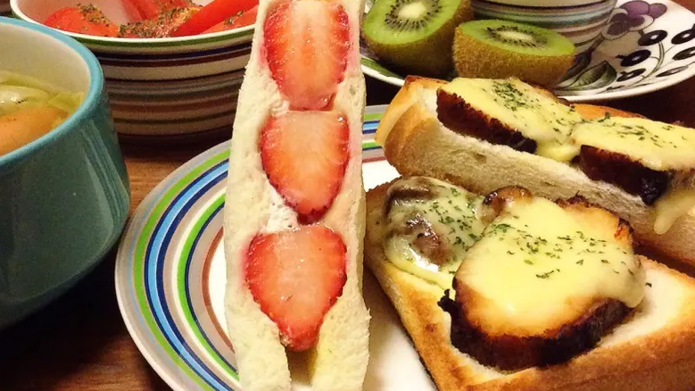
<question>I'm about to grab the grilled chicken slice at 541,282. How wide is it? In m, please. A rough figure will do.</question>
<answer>0.05 metres</answer>
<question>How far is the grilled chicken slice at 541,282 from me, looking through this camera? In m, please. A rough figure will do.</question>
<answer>0.39 metres</answer>
